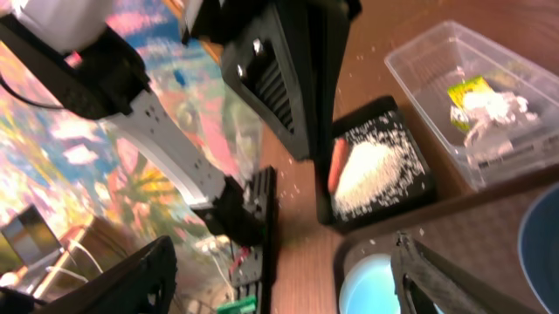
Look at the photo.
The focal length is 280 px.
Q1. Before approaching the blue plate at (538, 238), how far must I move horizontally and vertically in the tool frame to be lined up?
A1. Right: 0.257 metres, then down: 0.118 metres

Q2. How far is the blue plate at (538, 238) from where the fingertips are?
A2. Roughly 0.319 metres

